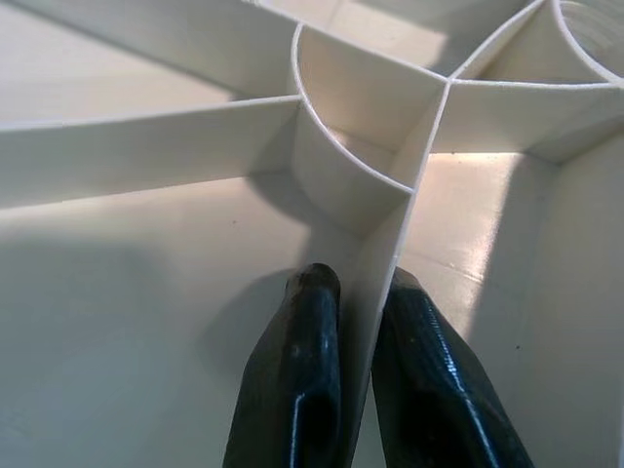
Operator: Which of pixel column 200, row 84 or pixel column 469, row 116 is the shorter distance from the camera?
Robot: pixel column 469, row 116
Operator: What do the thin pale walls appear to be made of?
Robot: White plastic
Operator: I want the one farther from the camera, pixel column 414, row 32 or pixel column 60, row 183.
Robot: pixel column 414, row 32
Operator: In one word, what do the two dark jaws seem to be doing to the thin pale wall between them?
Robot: Gripping
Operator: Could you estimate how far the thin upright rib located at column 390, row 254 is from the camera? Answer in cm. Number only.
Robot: 8.0
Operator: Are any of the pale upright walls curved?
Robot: Yes, some are curved
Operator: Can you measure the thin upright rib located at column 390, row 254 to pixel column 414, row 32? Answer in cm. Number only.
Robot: 10.3
